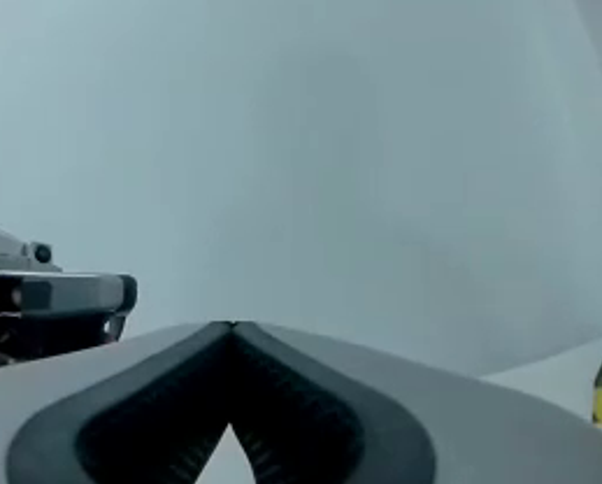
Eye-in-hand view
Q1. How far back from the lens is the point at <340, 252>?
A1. 0.763 m.

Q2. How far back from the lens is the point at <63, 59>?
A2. 0.791 m.

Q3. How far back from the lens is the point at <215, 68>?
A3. 0.736 m.

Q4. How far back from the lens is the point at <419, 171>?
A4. 0.709 m.

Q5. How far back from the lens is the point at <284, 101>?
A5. 0.728 m.

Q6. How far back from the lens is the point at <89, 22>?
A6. 0.759 m.

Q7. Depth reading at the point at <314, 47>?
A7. 0.698 m.

